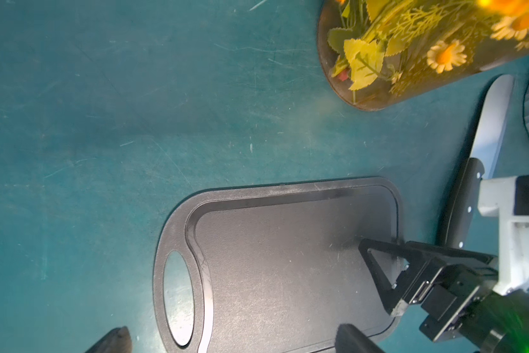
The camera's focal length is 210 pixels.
How far does the camera sit from the knife at (477, 168)? Give it in inches. Round it.
11 inches

Left/right offset of the knife at (477, 168) with respect to the end effector? Give it in inches. Round it.
right: 13 inches

